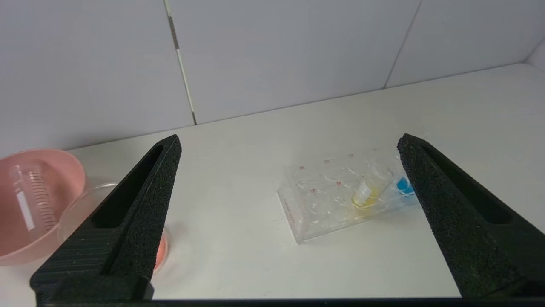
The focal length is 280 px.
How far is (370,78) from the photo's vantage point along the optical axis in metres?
0.548

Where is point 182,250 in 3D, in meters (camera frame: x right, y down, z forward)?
(-0.116, 0.132, 0.365)

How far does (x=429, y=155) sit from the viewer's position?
0.332ft

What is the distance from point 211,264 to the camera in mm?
355

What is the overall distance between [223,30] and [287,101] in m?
0.189

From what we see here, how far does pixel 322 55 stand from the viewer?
1.549 feet

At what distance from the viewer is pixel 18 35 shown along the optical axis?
12.54 inches

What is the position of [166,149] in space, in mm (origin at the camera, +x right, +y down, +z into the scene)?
(-39, -1, 103)

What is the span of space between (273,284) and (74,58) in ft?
1.271

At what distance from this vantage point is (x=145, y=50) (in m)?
0.376

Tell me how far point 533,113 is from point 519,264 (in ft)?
2.270

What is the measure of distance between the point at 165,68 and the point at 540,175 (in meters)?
0.630

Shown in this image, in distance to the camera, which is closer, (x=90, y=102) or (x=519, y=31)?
(x=90, y=102)

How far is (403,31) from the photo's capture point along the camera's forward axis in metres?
0.484

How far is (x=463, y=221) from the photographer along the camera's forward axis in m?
0.078

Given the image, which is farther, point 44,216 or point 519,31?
point 519,31

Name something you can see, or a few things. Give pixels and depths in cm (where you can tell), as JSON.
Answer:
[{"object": "yellow tube", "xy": [365, 197], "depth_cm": 35.2}, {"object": "clear rack", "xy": [315, 204]}, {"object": "emptied tube", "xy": [32, 196], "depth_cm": 35.0}, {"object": "pink bowl", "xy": [68, 163], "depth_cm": 37.0}]

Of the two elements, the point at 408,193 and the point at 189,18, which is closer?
the point at 189,18
